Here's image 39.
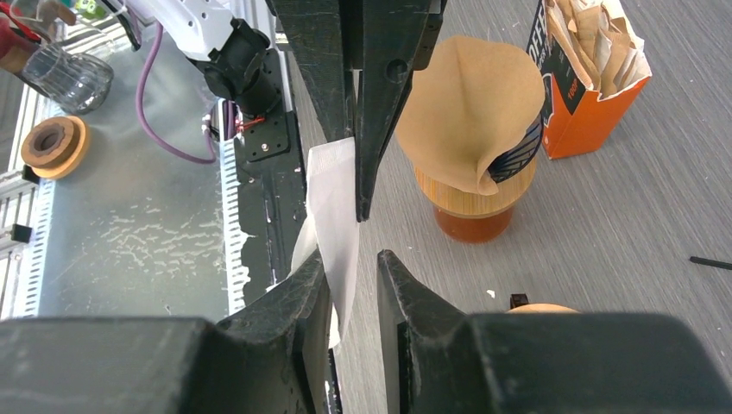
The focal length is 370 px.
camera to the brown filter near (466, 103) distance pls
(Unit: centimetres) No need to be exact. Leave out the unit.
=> 29
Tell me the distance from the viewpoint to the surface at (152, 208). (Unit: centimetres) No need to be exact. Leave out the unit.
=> 58
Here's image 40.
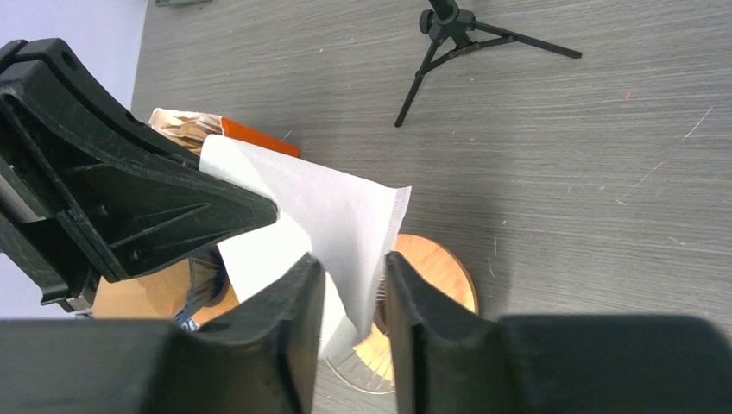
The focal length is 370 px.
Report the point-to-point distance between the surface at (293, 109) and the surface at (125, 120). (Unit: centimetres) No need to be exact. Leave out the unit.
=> 36
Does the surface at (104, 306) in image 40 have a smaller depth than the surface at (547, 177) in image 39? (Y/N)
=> Y
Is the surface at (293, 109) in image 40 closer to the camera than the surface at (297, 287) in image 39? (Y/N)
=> N
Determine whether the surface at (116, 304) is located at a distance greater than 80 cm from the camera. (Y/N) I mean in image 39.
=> N
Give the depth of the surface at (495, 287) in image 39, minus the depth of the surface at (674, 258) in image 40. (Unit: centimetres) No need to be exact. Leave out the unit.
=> 12
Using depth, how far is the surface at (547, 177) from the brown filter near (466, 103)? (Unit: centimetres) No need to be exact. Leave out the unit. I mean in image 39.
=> 20
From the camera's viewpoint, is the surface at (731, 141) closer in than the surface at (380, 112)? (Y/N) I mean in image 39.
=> N
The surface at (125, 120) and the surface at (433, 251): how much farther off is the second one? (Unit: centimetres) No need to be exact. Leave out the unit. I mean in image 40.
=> 13
